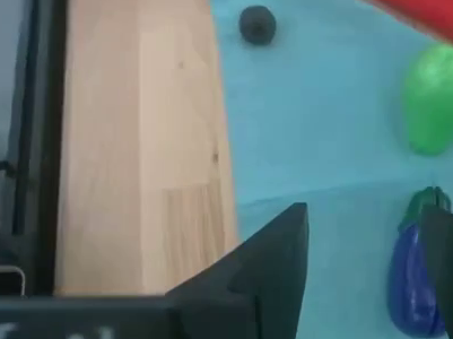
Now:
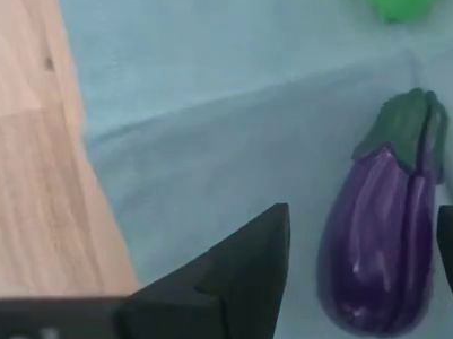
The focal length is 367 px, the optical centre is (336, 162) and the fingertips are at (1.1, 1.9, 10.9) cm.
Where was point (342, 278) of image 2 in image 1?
[405, 306]
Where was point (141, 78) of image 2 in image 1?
[270, 171]
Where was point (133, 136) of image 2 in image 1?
[264, 206]
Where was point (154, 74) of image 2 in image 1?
[278, 170]
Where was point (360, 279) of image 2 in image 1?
[416, 306]
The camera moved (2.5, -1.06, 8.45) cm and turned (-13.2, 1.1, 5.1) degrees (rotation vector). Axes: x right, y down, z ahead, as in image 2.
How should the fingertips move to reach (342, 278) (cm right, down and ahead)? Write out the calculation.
In image 1: (405, 306)
Lens distortion: small
Without the rotation = (405, 306) rotated by (13.2, -1.1, -5.1) degrees = (402, 209)
Disparity in y = 209 - 278 = -69 px
Pixels from centre = 209 - 162 = 47 px
Depth = (focal length · move down - pixels from centre · move ahead) / disparity = (367 · (-1.06) - 47 · 8.45) / (-69) = (-389.02 - 397.15) / (-69) = -786.17 / (-69) = 11.4 cm
Right of the camera = (x - centre x) · depth / focal length = (342 - 336) · 11.4 / 367 = 0.2 cm
Down from the camera = (y - centre y) · depth / focal length = (278 - 162) · 11.4 / 367 = 3.6 cm
Offset = (right, down, depth) - fingertips = (0.2, 3.6, 11.4) - (1.1, 1.9, 10.9) = (-0.9, 1.7, 0.5) cm
Is that point where the fingertips would close? no
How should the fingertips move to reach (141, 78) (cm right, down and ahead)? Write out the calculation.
In image 1: (270, 171)
Lens distortion: small
Without the rotation = (270, 171) rotated by (13.2, -1.1, -5.1) degrees = (259, 92)
Disparity in x = 259 - 141 = 118 px
Pixels from centre = 259 - 336 = -77 px
Depth = (focal length · move right - pixels from centre · move ahead) / disparity = (367 · 2.5 - (-77) · 8.45) / 118 = (917.5 - (-650.65)) / 118 = 1568.15 / 118 = 13.3 cm
Right of the camera = (x - centre x) · depth / focal length = (141 - 336) · 13.3 / 367 = -7.1 cm
Down from the camera = (y - centre y) · depth / focal length = (78 - 162) · 13.3 / 367 = -3.0 cm
Offset = (right, down, depth) - fingertips = (-7.1, -3.0, 13.3) - (1.1, 1.9, 10.9) = (-8.2, -4.9, 2.4) cm
Is that point where the fingertips would close? no
